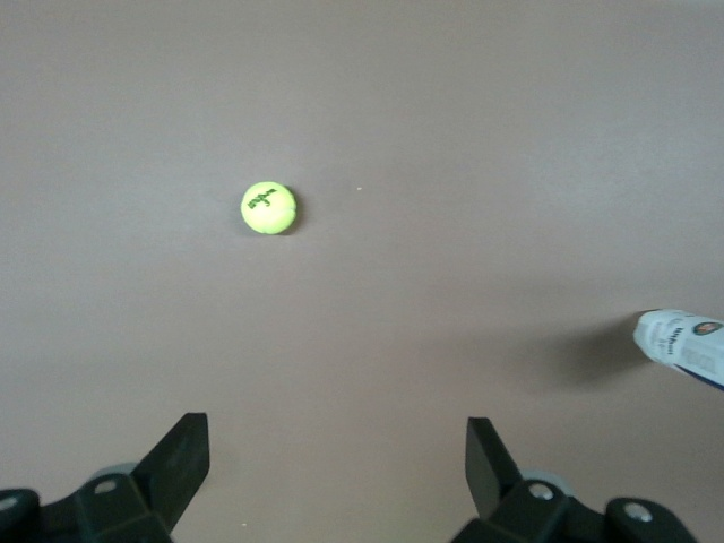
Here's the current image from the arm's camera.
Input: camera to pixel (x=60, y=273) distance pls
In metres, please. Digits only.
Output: 0.633
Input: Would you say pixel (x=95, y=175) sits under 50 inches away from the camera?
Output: yes
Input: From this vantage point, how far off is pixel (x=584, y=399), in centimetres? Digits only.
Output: 62.5
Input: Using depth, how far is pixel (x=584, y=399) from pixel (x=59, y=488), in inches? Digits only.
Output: 31.4
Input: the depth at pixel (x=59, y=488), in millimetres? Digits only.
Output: 666
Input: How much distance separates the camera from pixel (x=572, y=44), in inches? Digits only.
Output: 22.8
